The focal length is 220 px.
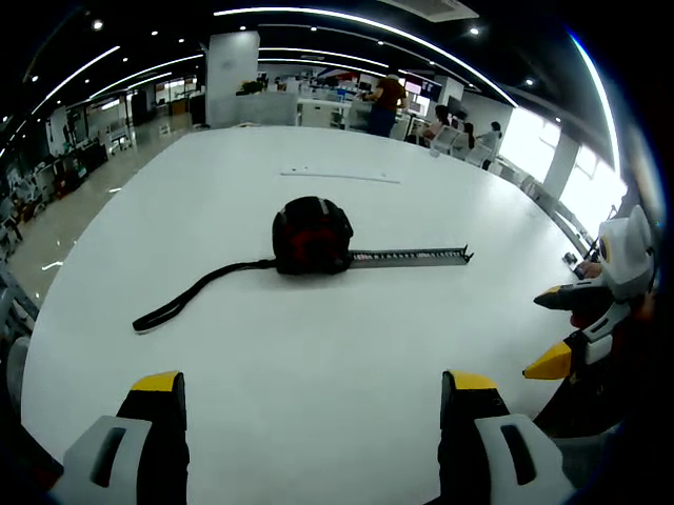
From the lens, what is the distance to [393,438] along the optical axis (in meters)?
0.146

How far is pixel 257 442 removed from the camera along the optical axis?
13.4 centimetres

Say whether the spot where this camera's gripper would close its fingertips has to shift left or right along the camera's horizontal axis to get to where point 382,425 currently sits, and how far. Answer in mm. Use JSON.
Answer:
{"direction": "right", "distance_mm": 48}

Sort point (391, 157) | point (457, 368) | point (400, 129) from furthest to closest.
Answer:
1. point (400, 129)
2. point (391, 157)
3. point (457, 368)

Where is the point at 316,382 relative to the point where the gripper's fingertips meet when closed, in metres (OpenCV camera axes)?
(-0.010, 0.045, 0.064)

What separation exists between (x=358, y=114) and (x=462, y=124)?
2160 mm

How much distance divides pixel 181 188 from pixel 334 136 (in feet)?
2.141

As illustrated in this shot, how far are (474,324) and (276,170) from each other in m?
0.484

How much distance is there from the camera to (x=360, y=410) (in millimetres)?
165

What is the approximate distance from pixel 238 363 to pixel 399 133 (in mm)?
3882

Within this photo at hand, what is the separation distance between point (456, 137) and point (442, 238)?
3.417m

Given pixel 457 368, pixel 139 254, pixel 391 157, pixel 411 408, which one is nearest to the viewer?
pixel 411 408

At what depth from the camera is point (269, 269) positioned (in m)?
0.266

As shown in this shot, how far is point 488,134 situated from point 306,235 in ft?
14.503

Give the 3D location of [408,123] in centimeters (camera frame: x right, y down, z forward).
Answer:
(138.4, -232.3, 296.5)

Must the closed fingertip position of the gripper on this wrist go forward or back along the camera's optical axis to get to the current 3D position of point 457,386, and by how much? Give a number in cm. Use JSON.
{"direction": "back", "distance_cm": 3.7}

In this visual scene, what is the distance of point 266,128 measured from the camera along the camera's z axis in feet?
2.663

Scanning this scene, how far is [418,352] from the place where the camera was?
0.210m

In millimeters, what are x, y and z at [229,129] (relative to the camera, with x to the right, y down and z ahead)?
(-409, -587, 785)

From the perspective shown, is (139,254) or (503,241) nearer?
(139,254)

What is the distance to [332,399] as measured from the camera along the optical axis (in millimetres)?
170

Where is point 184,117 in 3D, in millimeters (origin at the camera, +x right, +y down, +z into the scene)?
(-3364, -3594, 3794)

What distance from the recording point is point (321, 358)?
0.647 ft

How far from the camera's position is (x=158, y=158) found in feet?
1.754

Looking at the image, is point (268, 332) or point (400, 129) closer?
point (268, 332)

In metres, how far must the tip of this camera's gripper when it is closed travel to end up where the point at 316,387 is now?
0.079
